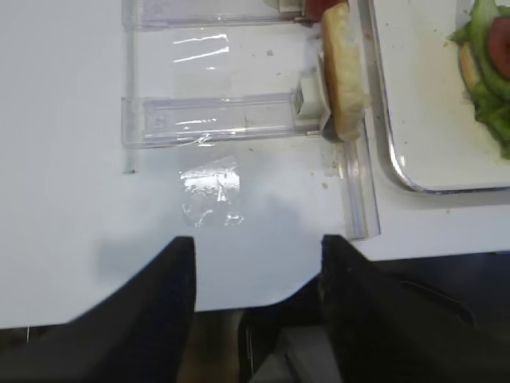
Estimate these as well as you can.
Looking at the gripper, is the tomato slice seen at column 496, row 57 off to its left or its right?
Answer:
Compared with the jaws, the tomato slice seen at column 496, row 57 is off to the right.
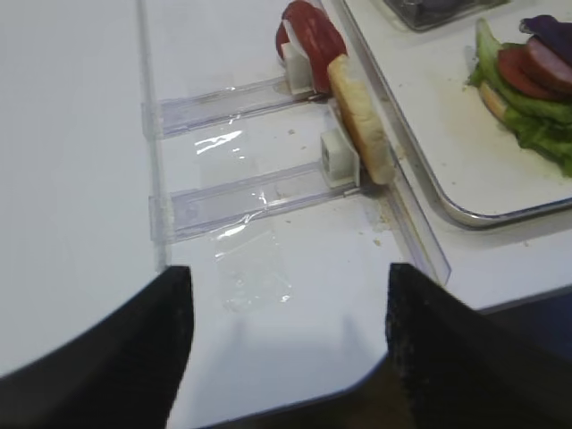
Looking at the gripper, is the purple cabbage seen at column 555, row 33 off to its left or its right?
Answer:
Compared with the jaws, the purple cabbage seen at column 555, row 33 is off to the right.
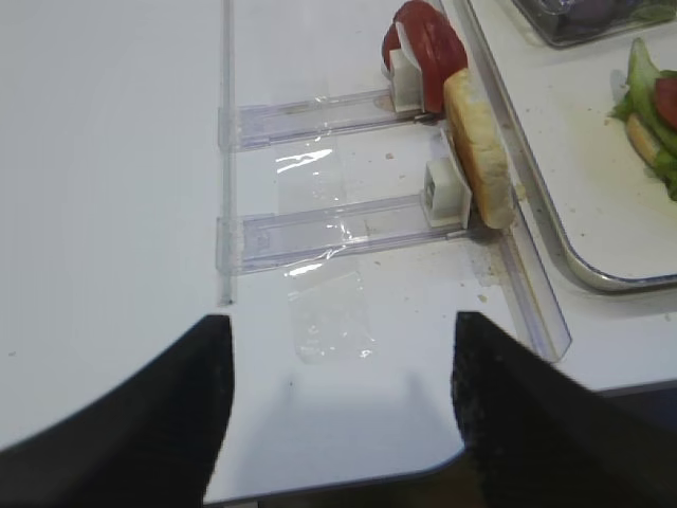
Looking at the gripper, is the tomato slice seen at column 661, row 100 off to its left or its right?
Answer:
Compared with the jaws, the tomato slice seen at column 661, row 100 is off to the right.
